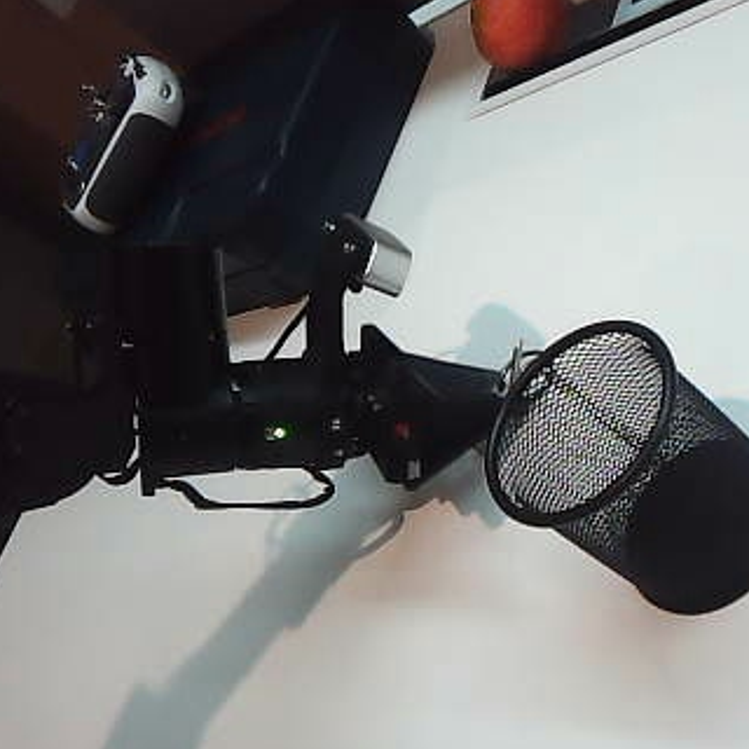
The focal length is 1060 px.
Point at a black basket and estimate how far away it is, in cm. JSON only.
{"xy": [607, 452], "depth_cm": 45.7}
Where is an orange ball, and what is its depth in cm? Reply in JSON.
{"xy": [520, 8], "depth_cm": 76.3}
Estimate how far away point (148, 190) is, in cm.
94.8
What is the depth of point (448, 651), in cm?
54.5
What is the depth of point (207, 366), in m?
0.516
